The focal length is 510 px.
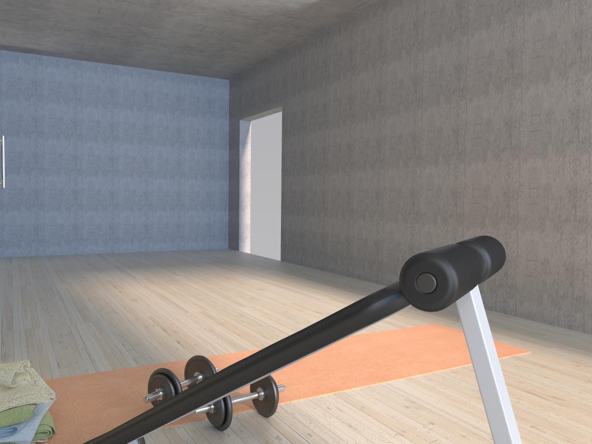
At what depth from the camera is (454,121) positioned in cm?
415

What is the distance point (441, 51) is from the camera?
14.0 ft

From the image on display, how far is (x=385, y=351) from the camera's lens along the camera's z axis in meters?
2.77

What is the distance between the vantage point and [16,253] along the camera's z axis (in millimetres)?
7007

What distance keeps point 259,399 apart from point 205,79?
7.04 m

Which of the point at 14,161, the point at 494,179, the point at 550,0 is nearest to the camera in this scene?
the point at 550,0

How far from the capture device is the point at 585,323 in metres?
3.22

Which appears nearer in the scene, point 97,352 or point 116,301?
point 97,352

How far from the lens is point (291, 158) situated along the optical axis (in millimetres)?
6558

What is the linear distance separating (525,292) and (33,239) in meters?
6.31

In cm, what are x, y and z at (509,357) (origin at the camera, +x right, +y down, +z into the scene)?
(113, 71, 270)

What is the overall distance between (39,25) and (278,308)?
4.46m

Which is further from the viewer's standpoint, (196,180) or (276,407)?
(196,180)

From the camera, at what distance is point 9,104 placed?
22.6 ft

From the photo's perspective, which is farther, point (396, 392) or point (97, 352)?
point (97, 352)

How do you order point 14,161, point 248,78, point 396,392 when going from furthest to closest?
point 248,78 → point 14,161 → point 396,392

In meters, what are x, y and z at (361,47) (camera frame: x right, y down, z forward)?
(0.67, -1.78, 5.23)

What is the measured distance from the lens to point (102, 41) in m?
6.42

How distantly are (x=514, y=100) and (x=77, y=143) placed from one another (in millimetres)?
5956

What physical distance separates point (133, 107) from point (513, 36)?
5.67m

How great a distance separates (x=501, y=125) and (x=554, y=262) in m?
1.06

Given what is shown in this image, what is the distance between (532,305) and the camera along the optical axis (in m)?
3.54

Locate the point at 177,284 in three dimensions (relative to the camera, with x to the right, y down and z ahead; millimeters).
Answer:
(-1135, 594, 4897)
